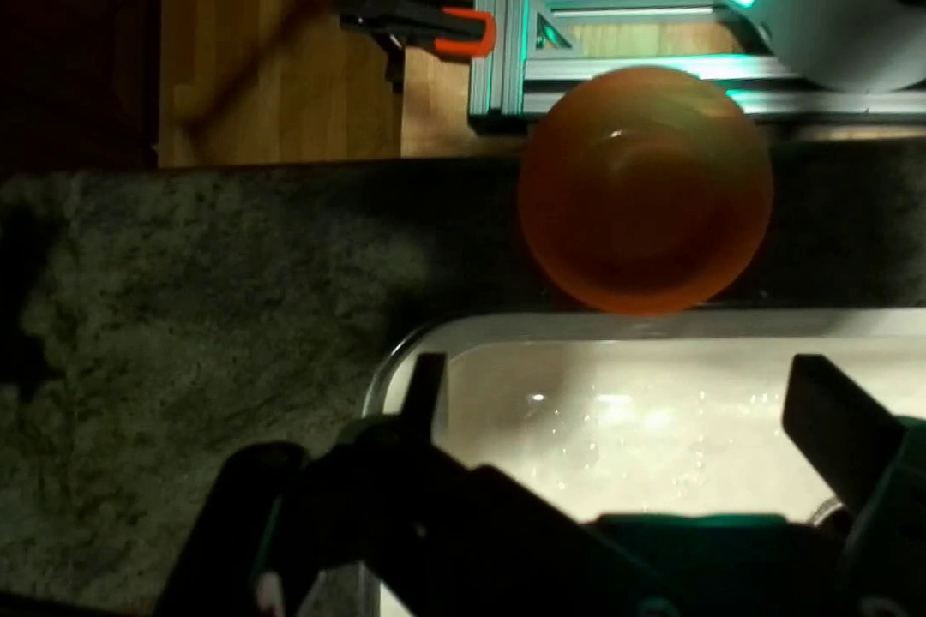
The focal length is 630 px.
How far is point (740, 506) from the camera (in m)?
0.382
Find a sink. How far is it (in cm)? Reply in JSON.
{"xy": [843, 322], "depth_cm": 34.0}
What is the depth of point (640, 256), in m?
0.343
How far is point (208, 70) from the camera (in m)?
1.481
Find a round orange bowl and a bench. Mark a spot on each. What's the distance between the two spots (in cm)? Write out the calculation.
Round orange bowl: at (645, 192), depth ≈ 34.2 cm
Bench: at (200, 342), depth ≈ 39.0 cm
Difference in the image plane ≈ 27.8 cm
Depth difference = 39.0 − 34.2 = 4.8 cm
Straight-line distance = √(difference in the image plane² + depth difference²) = √(27.8² + 4.8²) = 28.2 cm
